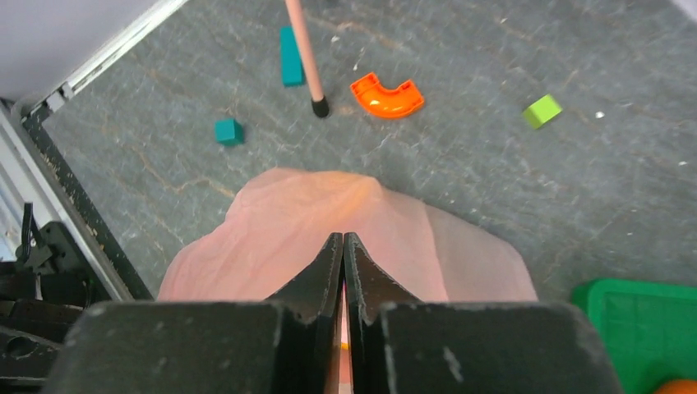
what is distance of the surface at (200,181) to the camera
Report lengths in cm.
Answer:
44.8 centimeters
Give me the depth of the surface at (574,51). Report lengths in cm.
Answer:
41.0 centimeters
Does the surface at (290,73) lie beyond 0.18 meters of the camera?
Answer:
yes
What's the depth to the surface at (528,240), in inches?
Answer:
15.5 inches
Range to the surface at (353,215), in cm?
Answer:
33.9 centimeters
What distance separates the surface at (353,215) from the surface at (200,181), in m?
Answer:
0.224 meters
